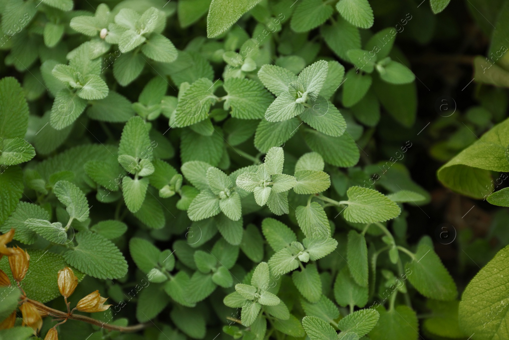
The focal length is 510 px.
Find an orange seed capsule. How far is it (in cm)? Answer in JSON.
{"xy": [93, 303], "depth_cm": 21.2}
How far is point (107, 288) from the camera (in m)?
0.251
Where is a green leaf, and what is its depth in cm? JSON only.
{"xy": [96, 257], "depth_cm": 22.5}
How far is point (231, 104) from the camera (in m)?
0.235
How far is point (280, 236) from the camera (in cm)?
23.0
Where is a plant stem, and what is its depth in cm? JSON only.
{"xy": [85, 318], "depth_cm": 22.1}
